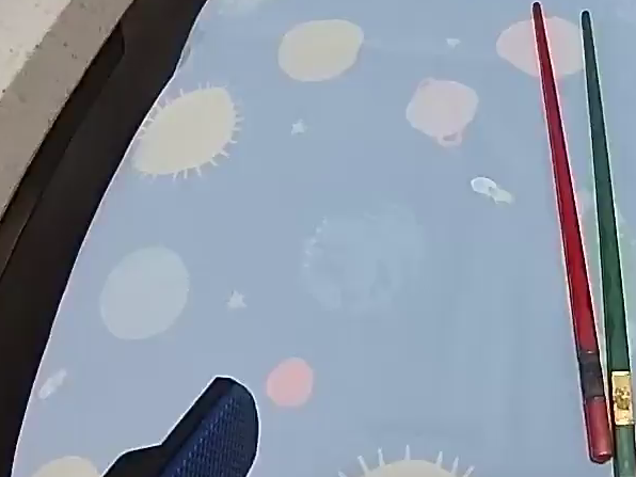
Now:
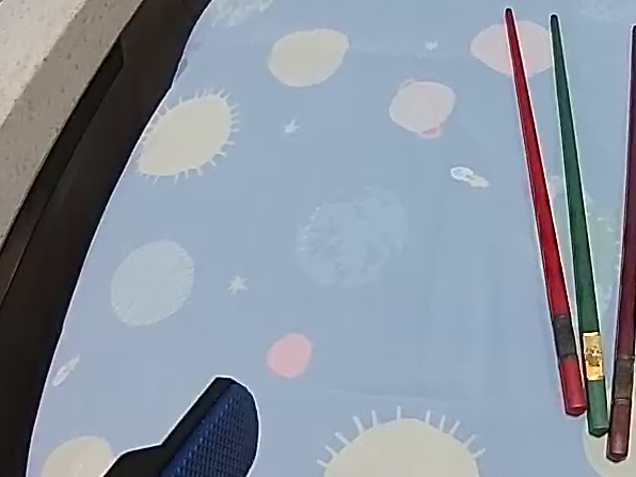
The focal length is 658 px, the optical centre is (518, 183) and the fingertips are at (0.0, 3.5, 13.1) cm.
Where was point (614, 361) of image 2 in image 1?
out of view
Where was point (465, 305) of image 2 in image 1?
[483, 334]
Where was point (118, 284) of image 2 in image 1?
[109, 293]
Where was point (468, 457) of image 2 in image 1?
out of view
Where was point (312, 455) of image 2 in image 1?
out of view
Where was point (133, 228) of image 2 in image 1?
[127, 232]
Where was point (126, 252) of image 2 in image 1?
[118, 258]
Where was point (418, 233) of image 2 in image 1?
[434, 251]
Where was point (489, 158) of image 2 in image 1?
[513, 169]
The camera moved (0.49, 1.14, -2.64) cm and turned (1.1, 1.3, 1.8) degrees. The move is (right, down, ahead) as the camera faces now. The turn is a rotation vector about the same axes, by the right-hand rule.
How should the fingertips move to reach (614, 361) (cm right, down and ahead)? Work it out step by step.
Match in image 1: out of view, so can't triangulate
Depth ≈ 24.2 cm
Right of the camera ≈ 3.6 cm
Down from the camera ≈ 6.7 cm
From the fingertips = (right, down, depth) - fingertips = (3.6, 6.7, 24.2) - (0.0, 3.5, 13.1) = (3.6, 3.2, 11.1) cm
Between the fingers? no
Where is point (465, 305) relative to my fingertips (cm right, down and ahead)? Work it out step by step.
Match in image 1: (483, 334)
Lens distortion: small
Corrected for the turn = (483, 334) rotated by (-1.1, -1.3, -1.8) degrees = (473, 349)
Disparity in y = 349 - 305 = 44 px
Pixels from centre = 349 - 183 = 166 px
Depth = (focal length * move down - pixels from centre * move ahead) / disparity = (658 * 1.14 - 166 * (-2.64)) / 44 = (750.12 - (-438.24)) / 44 = 1188.36 / 44 = 27.0 cm
Right of the camera = (x - centre x) * depth / focal length = (465 - 518) * 27.0 / 658 = -2.2 cm
Down from the camera = (y - centre y) * depth / focal length = (305 - 183) * 27.0 / 658 = 5.0 cm
From the fingertips = (right, down, depth) - fingertips = (-2.2, 5.0, 27.0) - (0.0, 3.5, 13.1) = (-2.2, 1.5, 13.9) cm
Between the fingers? no
